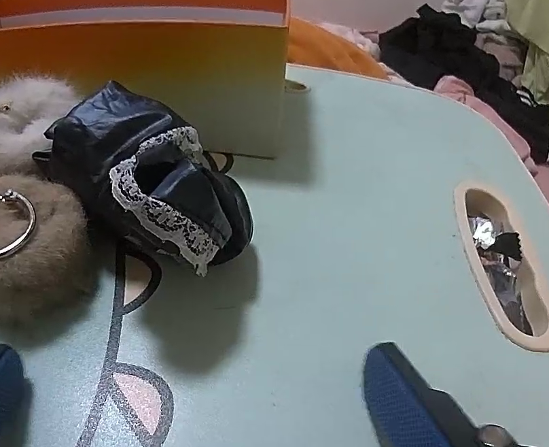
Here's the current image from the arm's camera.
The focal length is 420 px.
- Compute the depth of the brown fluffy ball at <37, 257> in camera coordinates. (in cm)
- The depth is 10.4 cm.
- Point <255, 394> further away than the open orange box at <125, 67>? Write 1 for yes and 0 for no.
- 0
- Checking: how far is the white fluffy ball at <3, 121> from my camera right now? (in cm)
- It's 12.9 cm away.
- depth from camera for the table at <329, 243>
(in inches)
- Estimated at 6.5 in.
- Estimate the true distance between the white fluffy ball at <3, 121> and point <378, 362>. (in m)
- It's about 0.152 m.
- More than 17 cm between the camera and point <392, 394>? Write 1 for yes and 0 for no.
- 0
